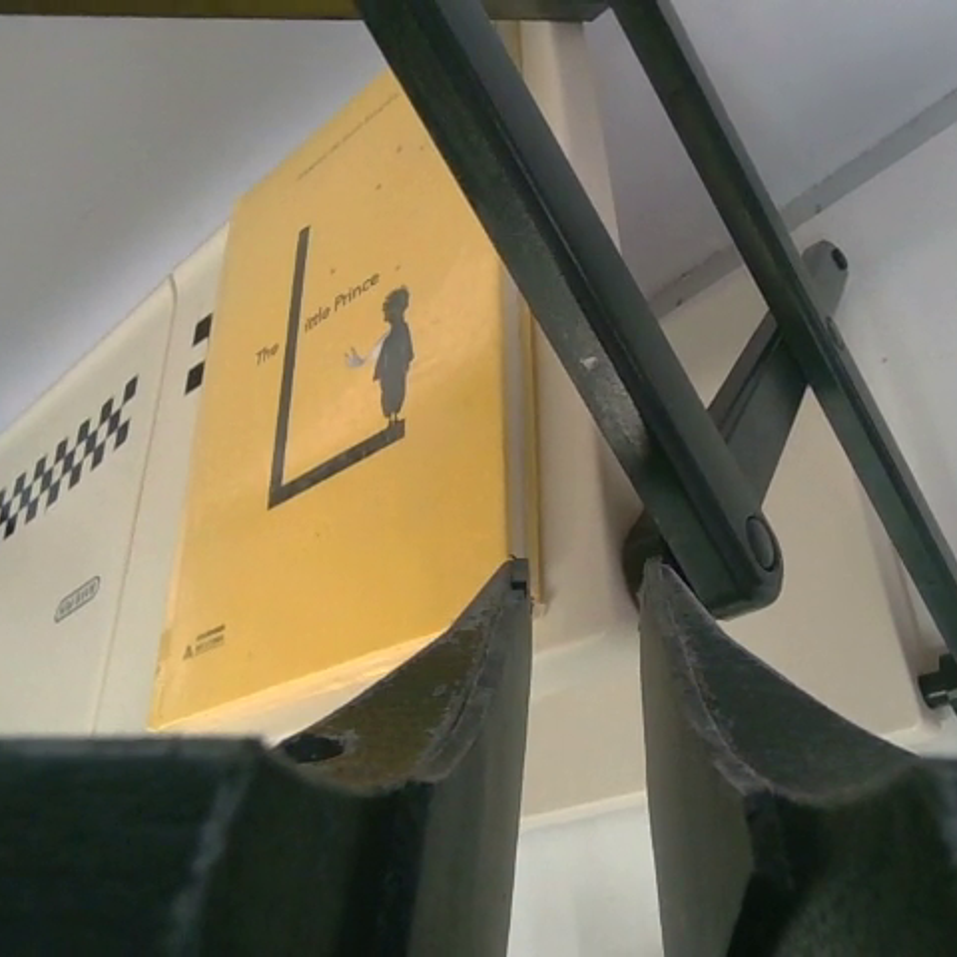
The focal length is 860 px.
Horizontally, the yellow cover located at 349,533 is offset from the gripper to the left.
Measured along the approach axis, the fingertips are short of the yellow cover located at 349,533 by 56 millimetres.
